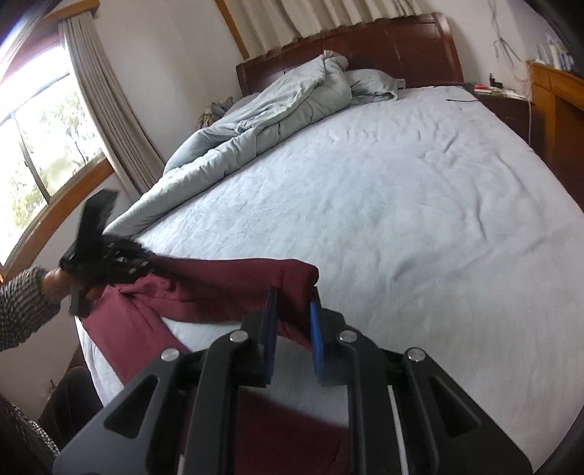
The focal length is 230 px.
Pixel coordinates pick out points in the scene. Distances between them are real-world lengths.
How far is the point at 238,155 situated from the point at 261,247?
62.6 cm

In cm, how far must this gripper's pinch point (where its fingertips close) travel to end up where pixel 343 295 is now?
17.4

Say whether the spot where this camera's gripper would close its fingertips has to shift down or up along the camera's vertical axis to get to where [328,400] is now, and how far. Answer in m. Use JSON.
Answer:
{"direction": "down", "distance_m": 0.130}

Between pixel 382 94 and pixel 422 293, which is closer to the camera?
pixel 422 293

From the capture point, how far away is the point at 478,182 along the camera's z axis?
12.58 inches

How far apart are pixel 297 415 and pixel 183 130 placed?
2169 millimetres

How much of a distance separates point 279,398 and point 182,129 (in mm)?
2136

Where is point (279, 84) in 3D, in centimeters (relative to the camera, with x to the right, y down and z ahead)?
(-8.5, -92.2, 108.8)

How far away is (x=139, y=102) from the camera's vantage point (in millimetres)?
1235

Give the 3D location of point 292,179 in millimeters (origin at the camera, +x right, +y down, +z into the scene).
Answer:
(-3, -184, 660)

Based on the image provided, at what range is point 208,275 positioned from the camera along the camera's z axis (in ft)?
0.571

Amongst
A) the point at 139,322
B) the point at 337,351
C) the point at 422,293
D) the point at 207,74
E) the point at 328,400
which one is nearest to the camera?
the point at 337,351

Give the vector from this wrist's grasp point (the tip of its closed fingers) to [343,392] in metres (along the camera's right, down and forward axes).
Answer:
(0.051, 0.121, 0.062)

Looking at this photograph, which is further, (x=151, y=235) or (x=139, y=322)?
(x=151, y=235)

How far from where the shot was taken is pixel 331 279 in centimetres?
31.7

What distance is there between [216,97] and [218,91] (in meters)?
0.072

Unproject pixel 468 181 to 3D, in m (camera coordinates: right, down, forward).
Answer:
(0.346, -0.117, 0.333)

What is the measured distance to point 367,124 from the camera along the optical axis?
77.8 cm

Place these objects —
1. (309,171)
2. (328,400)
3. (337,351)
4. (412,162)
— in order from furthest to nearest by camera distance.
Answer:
(309,171), (412,162), (328,400), (337,351)

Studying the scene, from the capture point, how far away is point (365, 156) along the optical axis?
1.918 ft

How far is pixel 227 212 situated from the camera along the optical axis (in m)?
0.679

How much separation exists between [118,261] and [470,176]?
2.010 feet

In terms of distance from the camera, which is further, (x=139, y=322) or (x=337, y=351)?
(x=139, y=322)

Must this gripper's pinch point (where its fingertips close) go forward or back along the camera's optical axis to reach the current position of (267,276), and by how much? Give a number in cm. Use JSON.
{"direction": "forward", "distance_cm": 2.4}

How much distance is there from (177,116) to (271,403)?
2.185 metres

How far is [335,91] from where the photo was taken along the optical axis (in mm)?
956

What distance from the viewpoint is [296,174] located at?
680 millimetres
